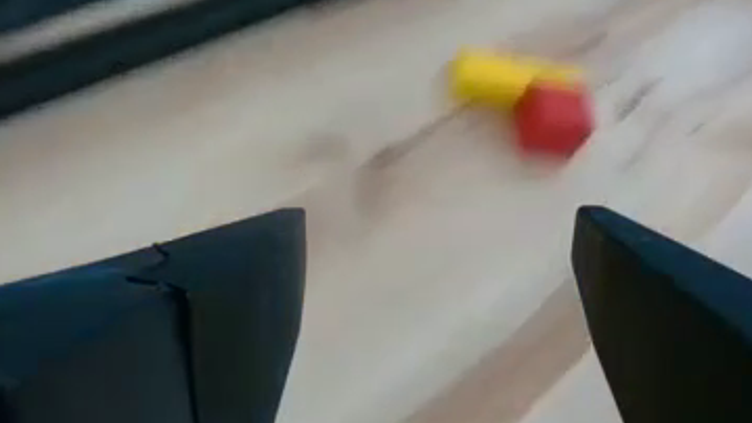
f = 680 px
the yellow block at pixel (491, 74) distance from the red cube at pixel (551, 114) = 4.1 centimeters
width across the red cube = 4.1 centimeters
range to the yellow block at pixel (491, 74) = 36.8 centimeters
